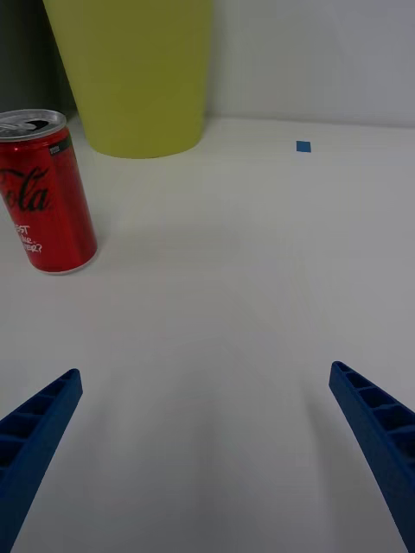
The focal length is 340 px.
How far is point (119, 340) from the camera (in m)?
0.21
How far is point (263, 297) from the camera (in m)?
0.24
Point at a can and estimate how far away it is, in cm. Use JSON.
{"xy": [45, 200], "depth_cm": 21.3}
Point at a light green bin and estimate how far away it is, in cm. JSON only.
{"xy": [130, 69], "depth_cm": 34.7}
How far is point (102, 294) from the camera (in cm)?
24.2
